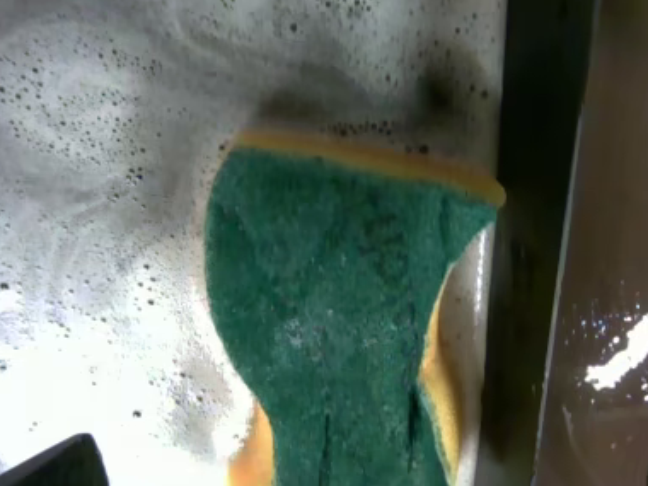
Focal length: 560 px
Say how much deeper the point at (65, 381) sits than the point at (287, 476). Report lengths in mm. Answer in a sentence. Compared with the point at (287, 476), the point at (65, 381) is farther from the lens by 28 millimeters.
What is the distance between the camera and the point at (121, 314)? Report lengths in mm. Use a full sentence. The distance between the camera and the point at (121, 314) comes out to 166 millimeters.
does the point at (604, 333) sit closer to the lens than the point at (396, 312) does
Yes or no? no
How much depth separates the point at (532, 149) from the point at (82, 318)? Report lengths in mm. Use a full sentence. The depth of the point at (82, 318) minus the depth of the point at (532, 149) comes out to 38 millimeters.
